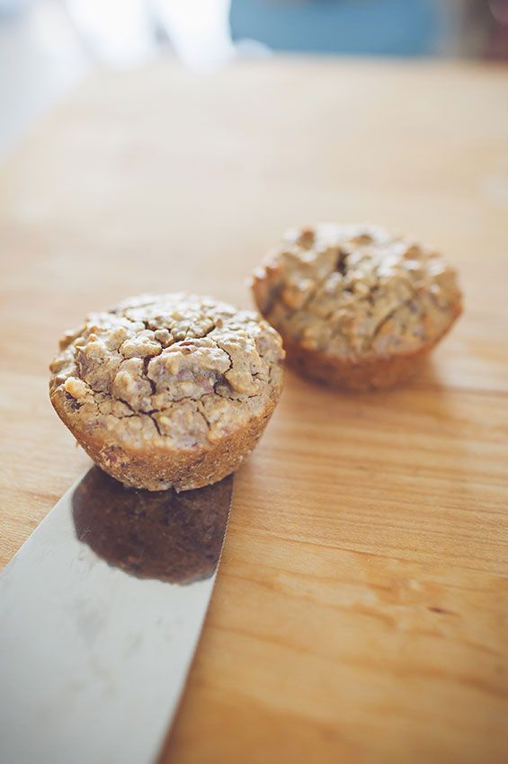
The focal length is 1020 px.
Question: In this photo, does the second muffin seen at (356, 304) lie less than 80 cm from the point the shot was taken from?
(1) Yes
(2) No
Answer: (1) Yes

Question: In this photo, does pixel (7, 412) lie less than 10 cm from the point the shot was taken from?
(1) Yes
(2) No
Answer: (2) No

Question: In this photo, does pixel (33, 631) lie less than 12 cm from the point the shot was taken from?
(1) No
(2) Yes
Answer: (1) No

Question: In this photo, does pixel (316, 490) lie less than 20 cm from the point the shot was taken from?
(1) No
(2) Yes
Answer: (1) No

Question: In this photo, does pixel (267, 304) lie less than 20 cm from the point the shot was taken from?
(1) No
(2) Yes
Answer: (1) No

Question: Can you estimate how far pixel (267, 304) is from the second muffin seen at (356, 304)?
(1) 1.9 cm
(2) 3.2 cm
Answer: (2) 3.2 cm

